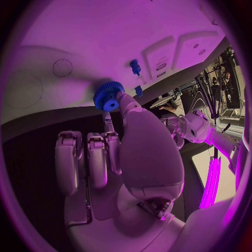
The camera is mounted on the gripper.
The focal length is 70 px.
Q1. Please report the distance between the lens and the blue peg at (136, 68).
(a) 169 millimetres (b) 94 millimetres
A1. b

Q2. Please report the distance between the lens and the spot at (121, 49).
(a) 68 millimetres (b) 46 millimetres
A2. a

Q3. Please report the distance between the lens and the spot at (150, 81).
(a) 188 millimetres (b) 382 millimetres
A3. a

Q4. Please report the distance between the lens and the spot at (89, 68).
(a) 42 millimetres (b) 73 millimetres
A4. b

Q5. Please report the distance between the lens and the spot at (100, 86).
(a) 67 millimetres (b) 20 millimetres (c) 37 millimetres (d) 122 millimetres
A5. d

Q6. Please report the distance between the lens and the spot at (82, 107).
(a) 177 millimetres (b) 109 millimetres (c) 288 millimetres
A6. a

